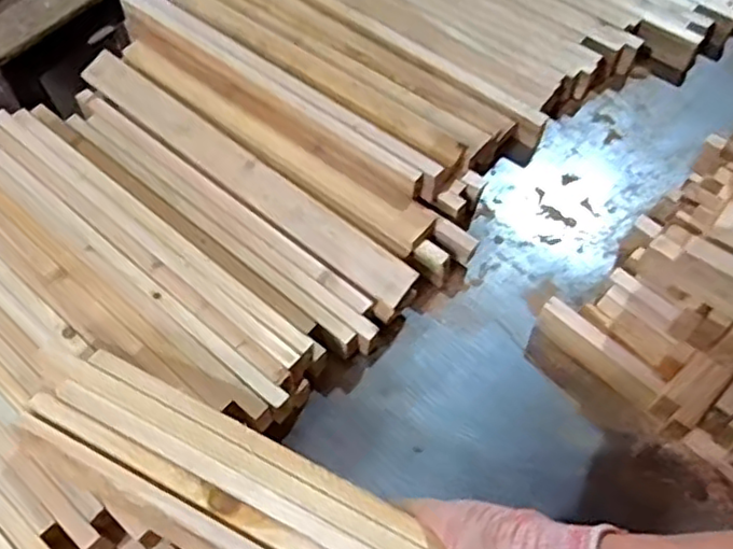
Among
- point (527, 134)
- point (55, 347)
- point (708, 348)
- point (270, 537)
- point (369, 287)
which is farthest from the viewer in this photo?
point (527, 134)

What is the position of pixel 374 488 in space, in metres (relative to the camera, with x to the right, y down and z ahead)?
(0.008, 0.220, 0.714)

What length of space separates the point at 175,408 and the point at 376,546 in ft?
0.69

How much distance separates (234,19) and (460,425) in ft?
1.96

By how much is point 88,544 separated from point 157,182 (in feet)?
1.39

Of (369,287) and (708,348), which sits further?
(369,287)

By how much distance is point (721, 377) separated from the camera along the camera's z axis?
0.63 m

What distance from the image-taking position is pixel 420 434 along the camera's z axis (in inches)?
29.16

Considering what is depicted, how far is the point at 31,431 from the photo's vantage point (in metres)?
0.58

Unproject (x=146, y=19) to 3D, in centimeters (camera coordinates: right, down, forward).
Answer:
(-29.9, -34.5, 92.0)

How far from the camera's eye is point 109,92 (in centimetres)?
90.5

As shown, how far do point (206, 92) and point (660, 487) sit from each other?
0.69m

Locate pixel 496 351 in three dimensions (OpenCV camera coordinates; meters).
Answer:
(0.145, 0.086, 0.786)

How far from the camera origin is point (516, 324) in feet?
2.62

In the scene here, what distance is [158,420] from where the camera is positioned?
0.59 metres

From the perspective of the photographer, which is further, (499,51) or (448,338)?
(499,51)

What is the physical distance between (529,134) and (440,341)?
1.006 ft

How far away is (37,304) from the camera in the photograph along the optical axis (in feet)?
2.32

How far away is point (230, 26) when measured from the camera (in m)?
0.90

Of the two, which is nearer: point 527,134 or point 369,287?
point 369,287

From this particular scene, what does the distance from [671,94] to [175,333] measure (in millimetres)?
732

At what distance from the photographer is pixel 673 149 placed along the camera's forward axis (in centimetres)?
91.7

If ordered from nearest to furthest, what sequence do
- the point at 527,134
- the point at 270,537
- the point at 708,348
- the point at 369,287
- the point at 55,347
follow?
the point at 270,537
the point at 708,348
the point at 55,347
the point at 369,287
the point at 527,134
